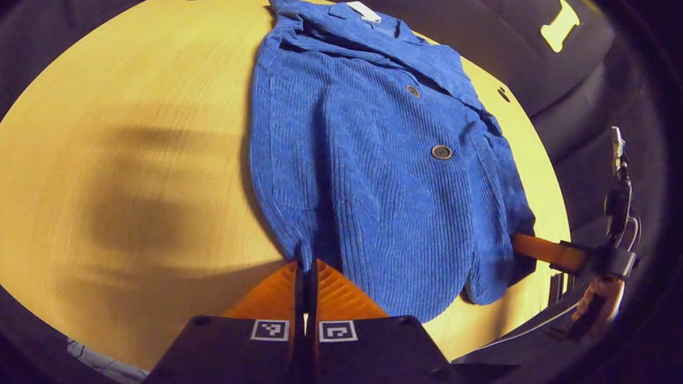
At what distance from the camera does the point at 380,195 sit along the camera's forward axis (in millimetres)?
186

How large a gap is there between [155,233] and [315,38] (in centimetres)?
32.9

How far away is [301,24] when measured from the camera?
0.26 metres

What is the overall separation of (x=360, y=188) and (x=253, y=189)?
7.7 cm

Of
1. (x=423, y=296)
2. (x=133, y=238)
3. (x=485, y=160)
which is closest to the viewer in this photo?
(x=133, y=238)

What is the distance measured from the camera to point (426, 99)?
0.28 meters

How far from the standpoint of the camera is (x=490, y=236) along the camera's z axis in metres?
0.22

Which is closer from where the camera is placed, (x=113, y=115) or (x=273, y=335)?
(x=273, y=335)

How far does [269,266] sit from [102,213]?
13.6 centimetres

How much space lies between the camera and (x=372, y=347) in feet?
0.22

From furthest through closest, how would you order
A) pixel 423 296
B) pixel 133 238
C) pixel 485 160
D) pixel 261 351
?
pixel 485 160 → pixel 423 296 → pixel 133 238 → pixel 261 351

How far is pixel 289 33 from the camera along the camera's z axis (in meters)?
0.25

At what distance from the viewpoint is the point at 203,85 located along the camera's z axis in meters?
0.19

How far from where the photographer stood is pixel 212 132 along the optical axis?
0.559ft

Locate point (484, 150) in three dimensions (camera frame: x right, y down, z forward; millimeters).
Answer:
(187, -57, 268)

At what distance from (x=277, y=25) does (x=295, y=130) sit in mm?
217

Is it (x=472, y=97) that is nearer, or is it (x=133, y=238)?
(x=133, y=238)

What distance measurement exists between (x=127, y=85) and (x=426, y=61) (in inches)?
16.69

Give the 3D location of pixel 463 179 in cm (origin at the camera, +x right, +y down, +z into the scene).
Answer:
(11.4, -1.1, 20.4)

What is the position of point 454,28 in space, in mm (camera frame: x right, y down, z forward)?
(314, -456, 425)

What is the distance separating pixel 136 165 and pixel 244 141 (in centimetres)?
9.3

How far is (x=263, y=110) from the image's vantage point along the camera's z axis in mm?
187

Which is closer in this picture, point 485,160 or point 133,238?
point 133,238
